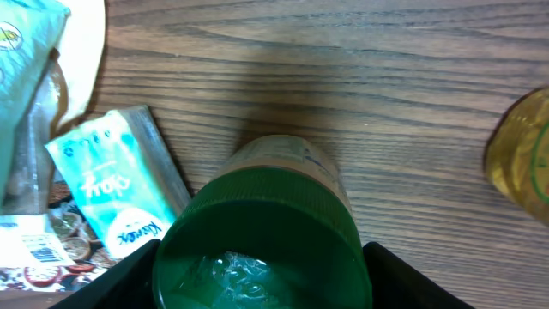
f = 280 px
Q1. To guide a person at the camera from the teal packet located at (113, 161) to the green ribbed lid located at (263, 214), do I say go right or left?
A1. right

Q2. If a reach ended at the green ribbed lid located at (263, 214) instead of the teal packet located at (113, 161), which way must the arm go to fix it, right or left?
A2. left

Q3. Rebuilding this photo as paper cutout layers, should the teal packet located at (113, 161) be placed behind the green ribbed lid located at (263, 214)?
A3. yes

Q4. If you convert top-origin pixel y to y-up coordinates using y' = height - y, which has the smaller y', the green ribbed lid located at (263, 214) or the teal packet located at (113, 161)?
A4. the green ribbed lid

